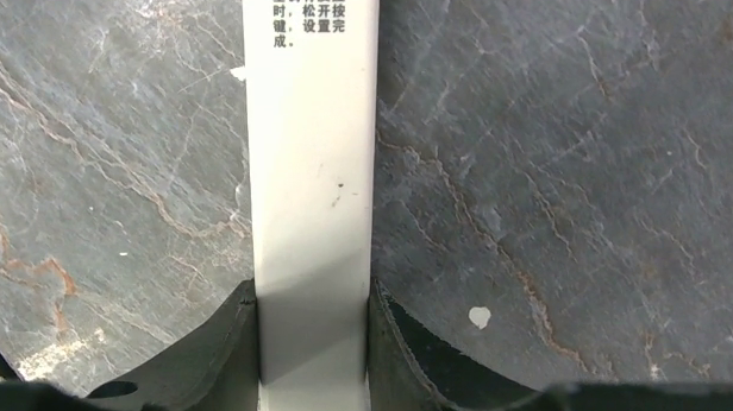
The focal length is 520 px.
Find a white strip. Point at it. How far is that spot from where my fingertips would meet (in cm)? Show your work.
Where the fingertips would meet: pixel (313, 289), depth ~ 14.9 cm
White strip: pixel (312, 77), depth ~ 11.2 cm
Forward = object depth - fingertip depth = 11.2 - 14.9 = -3.7 cm
Right of the fingertips ~ 0.0 cm
Down from the fingertips ~ -5.1 cm
Total distance = sqrt(forward**2 + right**2 + down**2) = sqrt((-3.7)**2 + 0.0**2 + (-5.1)**2) = 6.3 cm
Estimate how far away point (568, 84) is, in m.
0.131
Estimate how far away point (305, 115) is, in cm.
11.5
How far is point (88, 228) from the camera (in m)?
0.158
